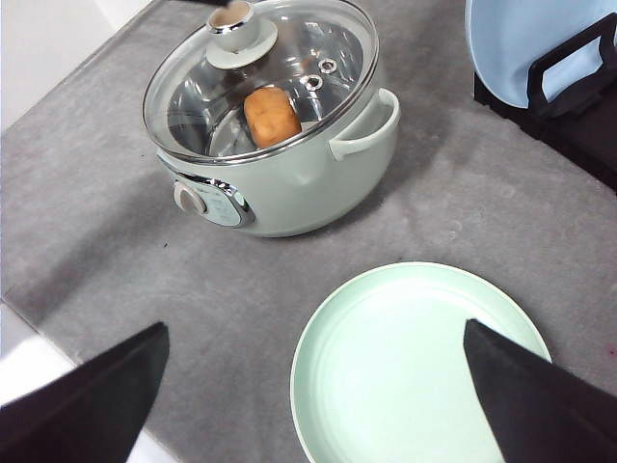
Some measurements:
- Which is at less depth: the surface at 40,445 or the smooth orange-brown potato at 270,116?
A: the surface at 40,445
B: the smooth orange-brown potato at 270,116
- A: the surface at 40,445
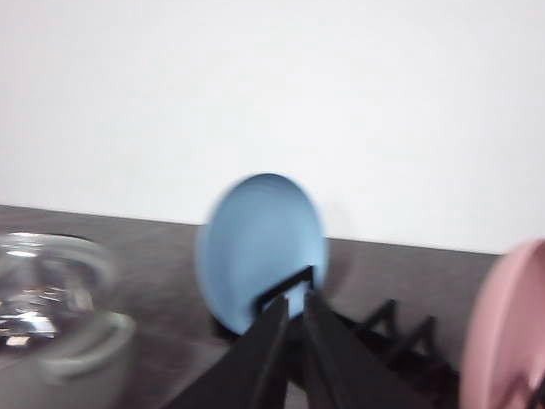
- Which is at less depth: the pink plate at 511,332 or the blue plate at 262,246?
A: the pink plate
B: the blue plate
- A: the pink plate
